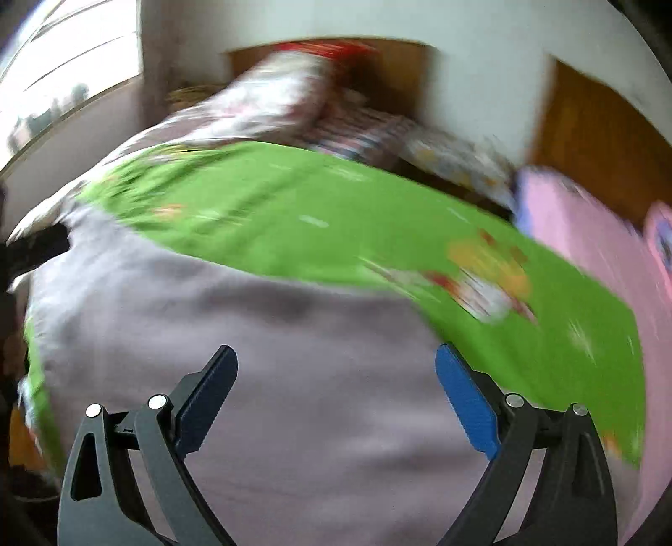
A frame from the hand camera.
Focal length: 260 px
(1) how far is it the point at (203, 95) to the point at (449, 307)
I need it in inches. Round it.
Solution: 84 inches
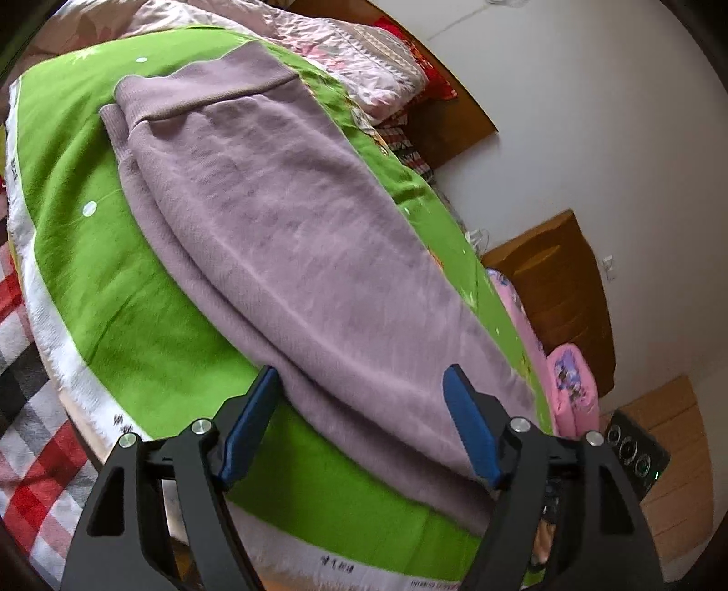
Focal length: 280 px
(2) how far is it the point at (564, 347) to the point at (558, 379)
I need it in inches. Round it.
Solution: 11 inches
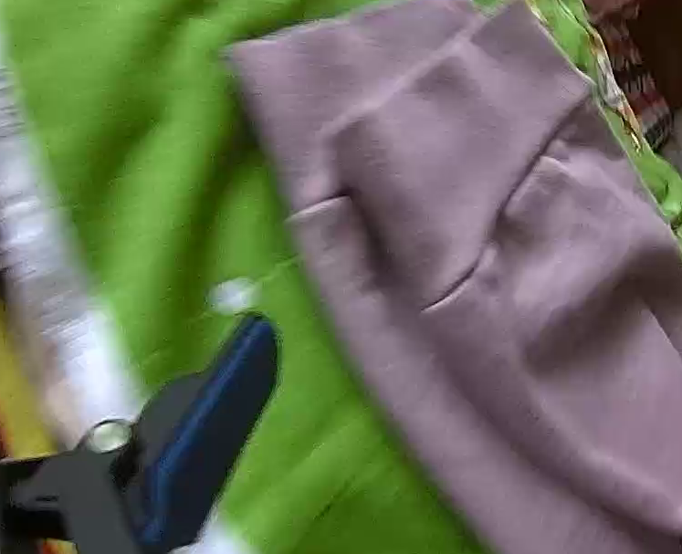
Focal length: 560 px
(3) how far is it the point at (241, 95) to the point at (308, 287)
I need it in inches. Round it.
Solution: 3 inches
